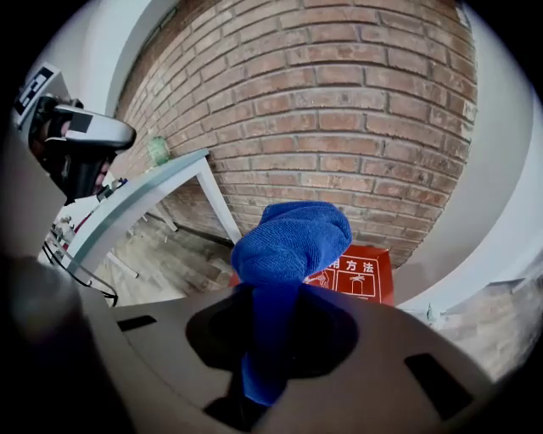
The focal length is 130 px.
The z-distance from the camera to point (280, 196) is 51.1 cm.
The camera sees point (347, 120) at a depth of 25.6 cm.
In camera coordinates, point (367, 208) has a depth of 39.2 cm.
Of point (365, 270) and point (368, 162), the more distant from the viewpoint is point (368, 162).
